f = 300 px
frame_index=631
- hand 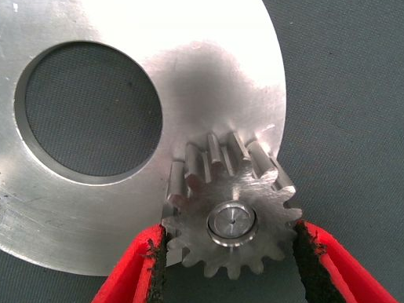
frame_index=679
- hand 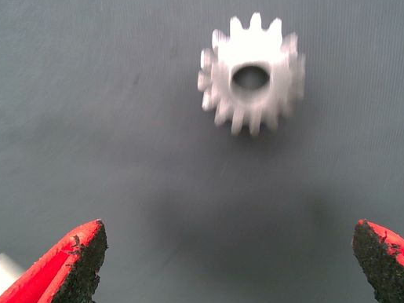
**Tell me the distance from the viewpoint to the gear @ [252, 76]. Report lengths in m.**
0.125m

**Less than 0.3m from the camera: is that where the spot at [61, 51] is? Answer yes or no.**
yes

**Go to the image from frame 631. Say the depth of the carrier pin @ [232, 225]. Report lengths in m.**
0.086m

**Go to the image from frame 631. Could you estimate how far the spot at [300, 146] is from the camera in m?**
0.116m

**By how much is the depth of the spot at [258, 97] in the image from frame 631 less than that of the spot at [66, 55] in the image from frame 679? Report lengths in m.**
0.042m

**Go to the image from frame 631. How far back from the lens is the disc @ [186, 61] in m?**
0.096m

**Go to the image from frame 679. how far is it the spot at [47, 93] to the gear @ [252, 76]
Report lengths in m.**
0.103m

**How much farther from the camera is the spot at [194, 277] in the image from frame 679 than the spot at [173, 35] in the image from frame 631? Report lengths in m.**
0.094m

